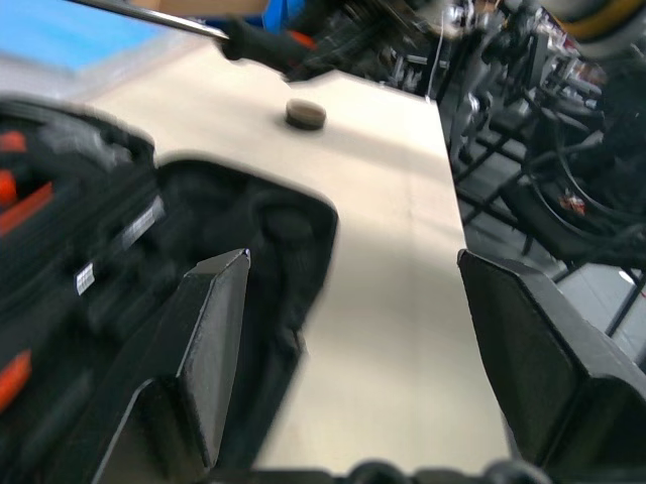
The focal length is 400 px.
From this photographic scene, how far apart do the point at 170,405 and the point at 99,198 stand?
0.204 meters

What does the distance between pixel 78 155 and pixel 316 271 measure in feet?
0.558

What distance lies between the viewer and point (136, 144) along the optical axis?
0.939ft

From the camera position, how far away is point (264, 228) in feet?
0.861

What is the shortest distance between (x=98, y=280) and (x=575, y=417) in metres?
0.198

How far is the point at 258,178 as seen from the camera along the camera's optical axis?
29.4cm

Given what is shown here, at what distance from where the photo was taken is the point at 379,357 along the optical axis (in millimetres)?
226

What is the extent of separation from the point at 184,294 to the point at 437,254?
0.280 metres

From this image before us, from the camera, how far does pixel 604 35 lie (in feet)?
0.878

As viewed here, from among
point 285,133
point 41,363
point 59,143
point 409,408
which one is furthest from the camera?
point 285,133

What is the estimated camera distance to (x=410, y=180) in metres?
0.422

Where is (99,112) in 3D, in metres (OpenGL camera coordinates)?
(-0.197, 0.117, -0.357)

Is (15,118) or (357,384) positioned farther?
(15,118)

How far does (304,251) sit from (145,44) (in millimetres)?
419

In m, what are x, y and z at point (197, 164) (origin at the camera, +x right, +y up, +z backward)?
(-0.089, 0.057, -0.291)

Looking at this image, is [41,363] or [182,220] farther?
[182,220]

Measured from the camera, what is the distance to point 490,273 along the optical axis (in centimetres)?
8.8

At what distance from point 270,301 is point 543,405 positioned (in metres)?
0.168

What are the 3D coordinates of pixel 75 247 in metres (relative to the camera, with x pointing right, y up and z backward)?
(-0.123, -0.003, -0.200)

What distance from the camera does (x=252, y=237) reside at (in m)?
0.250

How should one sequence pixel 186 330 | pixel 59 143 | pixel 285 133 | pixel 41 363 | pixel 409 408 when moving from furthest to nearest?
pixel 285 133, pixel 59 143, pixel 409 408, pixel 41 363, pixel 186 330

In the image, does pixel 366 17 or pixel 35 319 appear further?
pixel 366 17

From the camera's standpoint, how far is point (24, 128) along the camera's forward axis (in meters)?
0.263
